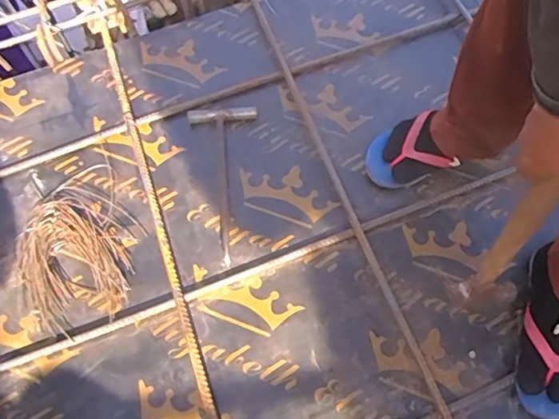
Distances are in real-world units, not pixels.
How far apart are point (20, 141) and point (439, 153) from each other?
2.238ft

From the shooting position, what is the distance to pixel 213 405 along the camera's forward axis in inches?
25.84

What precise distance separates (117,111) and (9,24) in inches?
10.82

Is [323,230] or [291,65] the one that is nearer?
[323,230]

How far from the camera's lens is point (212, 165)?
821mm

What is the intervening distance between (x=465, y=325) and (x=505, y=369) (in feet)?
0.24

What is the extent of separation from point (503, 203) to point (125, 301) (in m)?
0.59

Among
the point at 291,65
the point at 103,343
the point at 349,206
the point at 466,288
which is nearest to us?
the point at 466,288

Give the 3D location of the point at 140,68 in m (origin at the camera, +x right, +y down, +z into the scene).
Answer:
(-0.248, -0.251, 0.896)

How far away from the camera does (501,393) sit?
67.0 cm

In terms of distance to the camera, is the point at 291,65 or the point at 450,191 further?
the point at 291,65

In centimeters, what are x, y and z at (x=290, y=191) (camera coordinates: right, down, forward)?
(1.8, -2.9, 80.4)

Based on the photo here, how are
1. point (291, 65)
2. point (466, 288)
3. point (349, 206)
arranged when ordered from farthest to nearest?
point (291, 65) > point (349, 206) > point (466, 288)

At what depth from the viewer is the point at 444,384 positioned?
0.68m

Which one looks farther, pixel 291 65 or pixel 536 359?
pixel 291 65

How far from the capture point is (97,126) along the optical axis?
33.34 inches

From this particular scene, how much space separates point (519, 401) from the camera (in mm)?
660

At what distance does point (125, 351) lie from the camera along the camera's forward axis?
0.70m

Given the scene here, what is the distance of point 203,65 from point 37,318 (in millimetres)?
499

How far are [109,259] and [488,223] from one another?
1.885ft

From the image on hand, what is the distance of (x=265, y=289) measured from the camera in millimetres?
734

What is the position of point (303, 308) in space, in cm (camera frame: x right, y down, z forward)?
(3.5, 14.2, 72.5)

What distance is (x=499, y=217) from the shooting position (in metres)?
0.78
